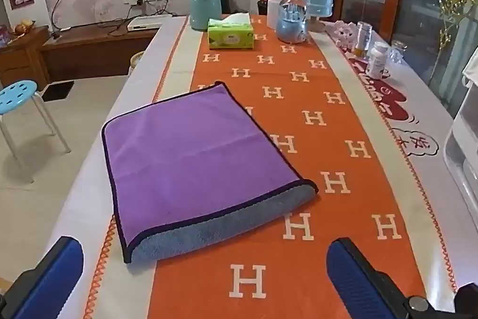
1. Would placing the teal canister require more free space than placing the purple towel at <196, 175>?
No
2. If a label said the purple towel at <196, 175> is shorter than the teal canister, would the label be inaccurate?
Yes
